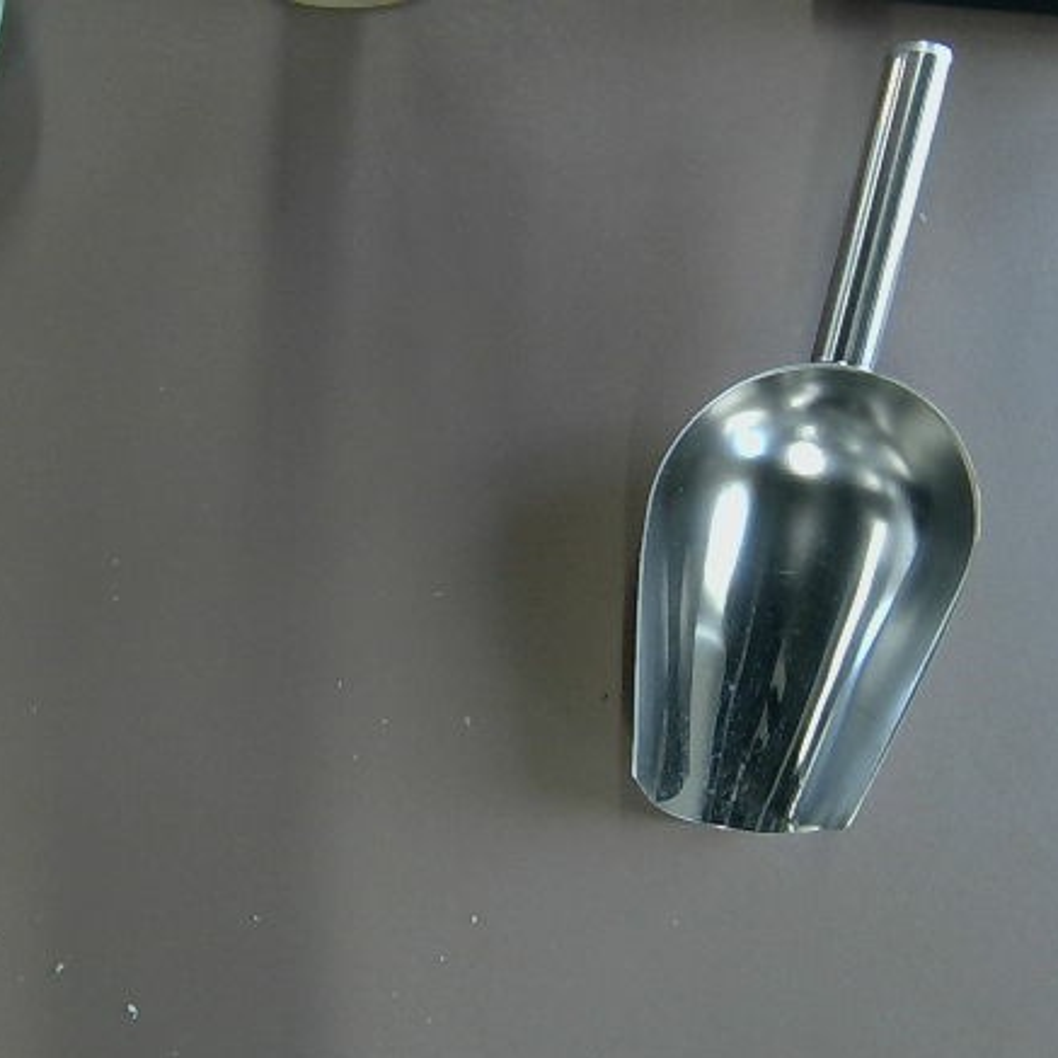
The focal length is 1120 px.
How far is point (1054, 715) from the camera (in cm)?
36.6
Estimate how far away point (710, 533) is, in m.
0.34
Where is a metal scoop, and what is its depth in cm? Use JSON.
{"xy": [814, 497], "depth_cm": 34.0}
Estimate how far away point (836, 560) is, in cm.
34.0
